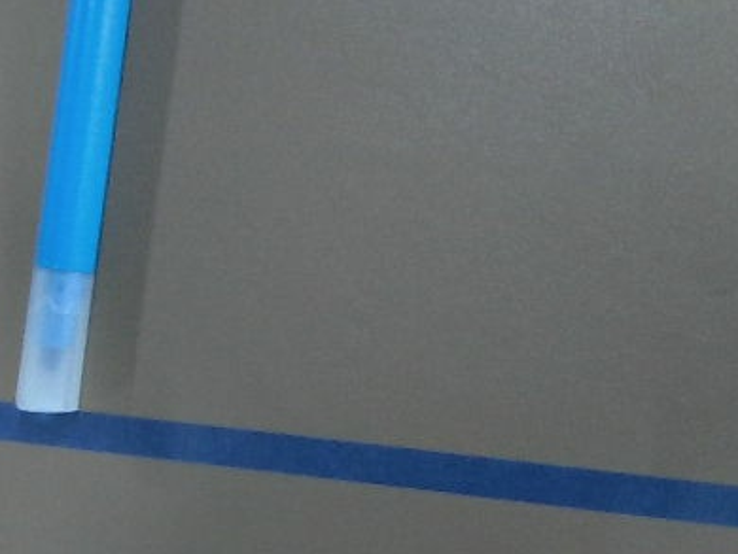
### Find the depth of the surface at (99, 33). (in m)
0.216 metres

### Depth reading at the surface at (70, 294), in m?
0.216 metres

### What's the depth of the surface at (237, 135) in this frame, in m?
0.226 metres

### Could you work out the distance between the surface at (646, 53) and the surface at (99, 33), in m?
0.138 metres

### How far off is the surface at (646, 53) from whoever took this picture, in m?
0.223 metres

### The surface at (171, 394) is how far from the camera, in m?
0.224 metres

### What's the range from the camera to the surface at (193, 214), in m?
0.226 metres

